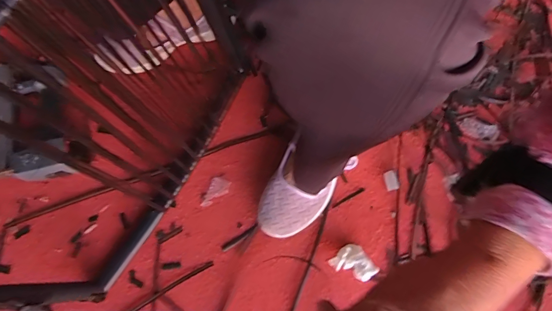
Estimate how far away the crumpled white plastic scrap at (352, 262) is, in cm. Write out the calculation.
Opposite edges: (340, 248), (370, 279)
Actual size ≈ 6.8 cm
Size in the image = √((370 − 340)² + (279 − 248)²) = 43 px
Focal length ≈ 370 px
Distance from the camera = focal length × actual size / size in the image = 370 × 6.8 / 43 = 58.5 cm
